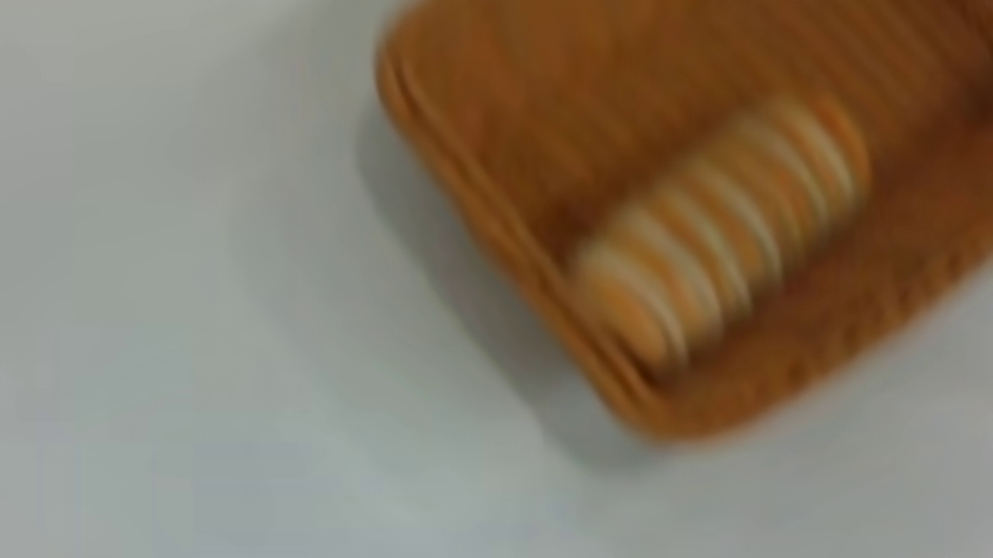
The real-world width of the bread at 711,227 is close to 6.3 centimeters.
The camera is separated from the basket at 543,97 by 49.5 centimeters.
